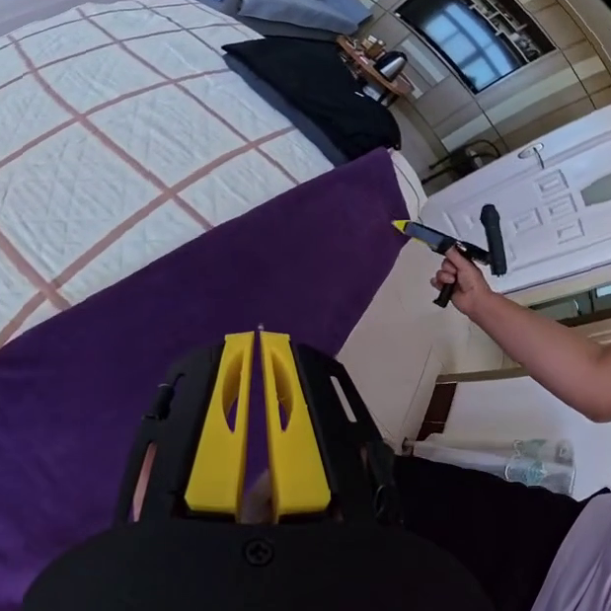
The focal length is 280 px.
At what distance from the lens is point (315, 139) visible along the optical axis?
1.789 feet

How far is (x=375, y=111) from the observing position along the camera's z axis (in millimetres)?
599

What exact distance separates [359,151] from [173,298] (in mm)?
500

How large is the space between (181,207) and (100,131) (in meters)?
0.192

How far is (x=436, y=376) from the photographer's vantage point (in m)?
1.932

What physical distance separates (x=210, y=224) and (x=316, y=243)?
0.505ft

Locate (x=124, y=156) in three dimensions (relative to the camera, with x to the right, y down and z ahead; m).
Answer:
(-0.242, -0.224, 0.309)

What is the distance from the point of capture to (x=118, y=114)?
31.9 centimetres

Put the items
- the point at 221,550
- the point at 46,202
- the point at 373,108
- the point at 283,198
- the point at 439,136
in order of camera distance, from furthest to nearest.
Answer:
the point at 439,136 > the point at 373,108 > the point at 283,198 > the point at 46,202 > the point at 221,550

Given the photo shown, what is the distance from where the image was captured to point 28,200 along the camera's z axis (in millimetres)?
215

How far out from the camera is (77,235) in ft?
0.812

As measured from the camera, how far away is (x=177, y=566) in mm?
34

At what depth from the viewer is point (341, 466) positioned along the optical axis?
0.068 m

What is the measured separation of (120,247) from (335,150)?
1.519 ft

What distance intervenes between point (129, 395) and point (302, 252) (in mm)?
287

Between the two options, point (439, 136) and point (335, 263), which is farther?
point (439, 136)

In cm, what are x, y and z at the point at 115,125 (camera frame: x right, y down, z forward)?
(-27.0, -29.2, 31.1)

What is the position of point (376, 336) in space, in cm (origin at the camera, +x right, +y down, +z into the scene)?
(41.4, 16.7, 158.6)

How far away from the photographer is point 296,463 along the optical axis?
0.068 meters

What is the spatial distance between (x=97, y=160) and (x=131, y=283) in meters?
0.213

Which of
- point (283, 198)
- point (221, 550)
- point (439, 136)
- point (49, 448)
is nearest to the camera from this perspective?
point (221, 550)

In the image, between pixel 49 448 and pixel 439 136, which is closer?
pixel 49 448

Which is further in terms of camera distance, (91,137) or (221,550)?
(91,137)
